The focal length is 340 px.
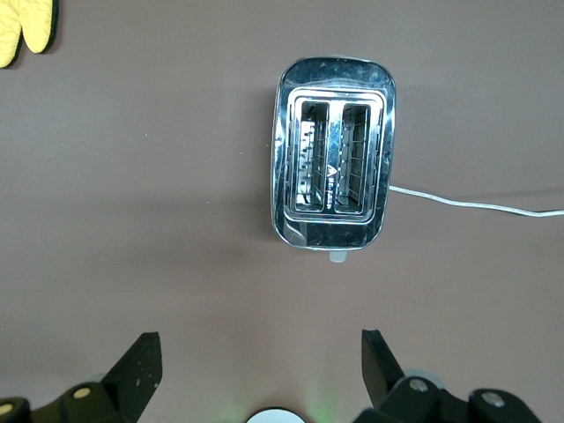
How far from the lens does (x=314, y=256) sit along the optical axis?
0.649 metres

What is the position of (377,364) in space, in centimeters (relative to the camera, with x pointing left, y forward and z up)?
(-3.4, 12.2, -5.5)

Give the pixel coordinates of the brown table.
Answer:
(159, 195)

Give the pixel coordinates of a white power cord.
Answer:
[476,205]

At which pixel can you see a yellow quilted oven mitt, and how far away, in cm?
(25, 25), 55.6 cm

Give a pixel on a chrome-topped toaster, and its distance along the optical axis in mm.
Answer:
(334, 154), 439 mm

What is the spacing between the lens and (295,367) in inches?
27.27

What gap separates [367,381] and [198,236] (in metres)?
0.538

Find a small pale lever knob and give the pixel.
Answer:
(339, 256)

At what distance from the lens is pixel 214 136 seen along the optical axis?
60.7cm

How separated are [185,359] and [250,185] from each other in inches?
15.06

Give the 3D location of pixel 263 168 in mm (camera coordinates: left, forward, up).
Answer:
(36, 618, 80)

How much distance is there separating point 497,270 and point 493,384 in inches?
9.83

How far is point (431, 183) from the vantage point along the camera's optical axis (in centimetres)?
62.2

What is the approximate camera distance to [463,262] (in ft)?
2.129

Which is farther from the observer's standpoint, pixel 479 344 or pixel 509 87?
pixel 479 344

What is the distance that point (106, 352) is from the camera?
0.689 metres

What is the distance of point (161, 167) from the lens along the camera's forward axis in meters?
0.615

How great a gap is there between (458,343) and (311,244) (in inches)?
17.40

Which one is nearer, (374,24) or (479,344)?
(374,24)

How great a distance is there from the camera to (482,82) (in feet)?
1.930

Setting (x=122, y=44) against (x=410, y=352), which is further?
(x=410, y=352)
